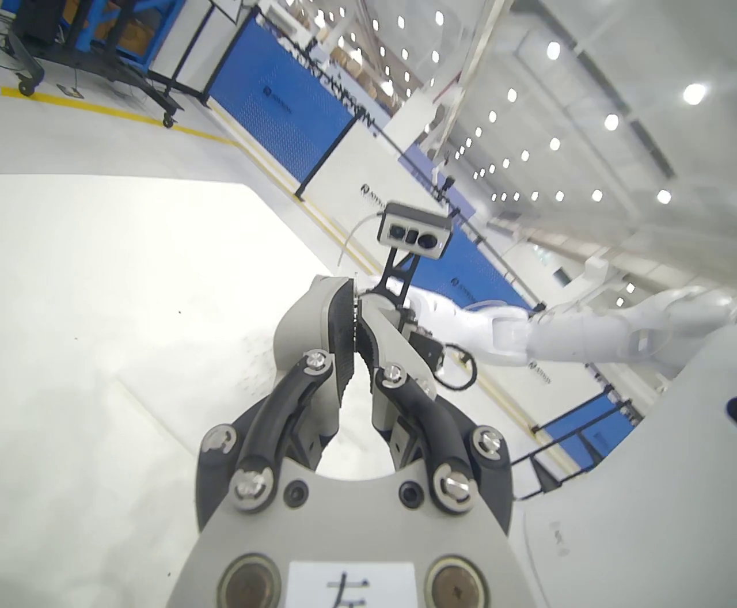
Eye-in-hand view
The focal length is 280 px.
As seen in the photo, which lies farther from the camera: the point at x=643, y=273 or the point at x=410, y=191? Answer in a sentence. Looking at the point at x=643, y=273 and the point at x=410, y=191, the one further back is the point at x=643, y=273.
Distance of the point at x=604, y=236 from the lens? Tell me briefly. The depth of the point at x=604, y=236 is 5.17 m.
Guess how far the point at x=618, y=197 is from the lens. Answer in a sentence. The distance between the lens and the point at x=618, y=197 is 4.63 m.
